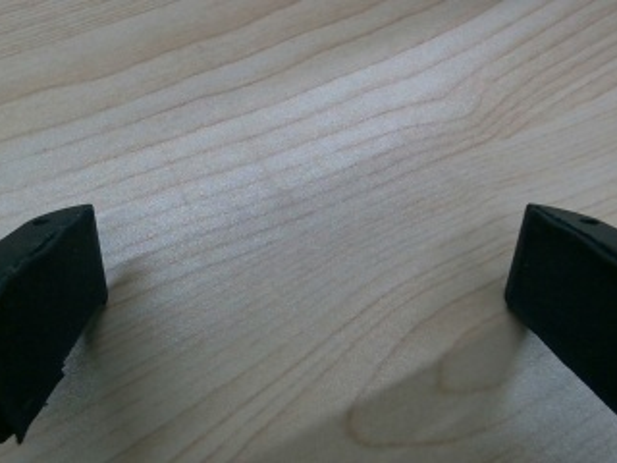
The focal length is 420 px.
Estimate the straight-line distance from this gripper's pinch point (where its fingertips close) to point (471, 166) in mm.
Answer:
46

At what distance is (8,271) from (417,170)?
93 mm

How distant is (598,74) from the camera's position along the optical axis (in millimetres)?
129

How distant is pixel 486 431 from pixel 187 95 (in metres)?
0.11

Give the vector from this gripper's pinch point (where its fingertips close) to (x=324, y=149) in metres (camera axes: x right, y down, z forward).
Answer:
(0.003, -0.024, 0.000)

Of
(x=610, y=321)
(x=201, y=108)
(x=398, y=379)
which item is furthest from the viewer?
(x=201, y=108)

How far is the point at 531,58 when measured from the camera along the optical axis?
0.427 ft

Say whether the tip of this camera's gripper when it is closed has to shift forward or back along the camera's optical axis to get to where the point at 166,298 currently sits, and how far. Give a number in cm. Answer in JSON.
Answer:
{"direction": "back", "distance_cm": 1.8}

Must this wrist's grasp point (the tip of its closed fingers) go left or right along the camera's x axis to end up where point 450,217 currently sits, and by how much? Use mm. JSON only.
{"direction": "right", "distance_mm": 34}

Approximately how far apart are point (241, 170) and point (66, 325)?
0.184 feet

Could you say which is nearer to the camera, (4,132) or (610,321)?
(610,321)

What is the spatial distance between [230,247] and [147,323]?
2.5 centimetres

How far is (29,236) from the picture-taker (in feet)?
0.22

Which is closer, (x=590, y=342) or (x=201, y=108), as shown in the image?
(x=590, y=342)

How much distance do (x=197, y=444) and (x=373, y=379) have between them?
0.04 meters

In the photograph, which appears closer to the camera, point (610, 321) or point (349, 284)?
point (610, 321)

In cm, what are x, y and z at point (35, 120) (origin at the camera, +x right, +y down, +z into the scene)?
(-7.5, -3.1, 10.9)

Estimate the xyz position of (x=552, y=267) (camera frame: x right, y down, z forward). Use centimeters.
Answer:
(4.3, 0.6, 7.8)

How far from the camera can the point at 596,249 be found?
0.228 feet

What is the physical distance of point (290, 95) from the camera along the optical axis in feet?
0.39

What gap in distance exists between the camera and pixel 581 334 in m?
0.07

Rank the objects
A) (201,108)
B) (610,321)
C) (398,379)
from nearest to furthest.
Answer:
(610,321) → (398,379) → (201,108)

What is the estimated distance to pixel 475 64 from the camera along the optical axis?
128 mm

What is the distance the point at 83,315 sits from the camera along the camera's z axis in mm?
74

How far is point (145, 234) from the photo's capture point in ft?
0.33

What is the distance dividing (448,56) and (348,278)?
77 mm

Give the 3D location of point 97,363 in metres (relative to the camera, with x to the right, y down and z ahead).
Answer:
(-0.046, 0.029, 0.087)
